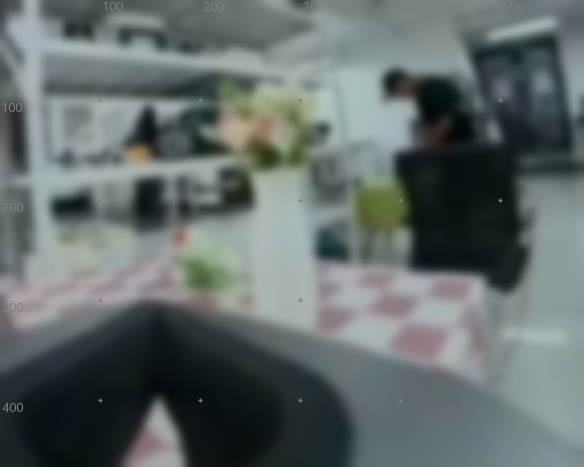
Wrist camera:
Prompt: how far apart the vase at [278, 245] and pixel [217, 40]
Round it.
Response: 80 inches

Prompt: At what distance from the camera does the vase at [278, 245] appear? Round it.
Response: 19 inches

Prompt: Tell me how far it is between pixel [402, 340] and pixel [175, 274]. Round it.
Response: 20 inches

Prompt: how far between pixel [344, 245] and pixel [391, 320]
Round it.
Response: 87 inches

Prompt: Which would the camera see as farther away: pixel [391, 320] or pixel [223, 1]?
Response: Pixel [223, 1]

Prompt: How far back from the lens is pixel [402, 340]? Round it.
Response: 19 inches

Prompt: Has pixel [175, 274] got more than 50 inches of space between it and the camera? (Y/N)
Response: N

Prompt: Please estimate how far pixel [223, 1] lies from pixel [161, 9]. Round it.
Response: 13 inches

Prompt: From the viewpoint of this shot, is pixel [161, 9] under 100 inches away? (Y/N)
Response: Y

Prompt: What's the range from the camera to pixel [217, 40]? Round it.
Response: 78 inches

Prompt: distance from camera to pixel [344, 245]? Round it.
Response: 107 inches

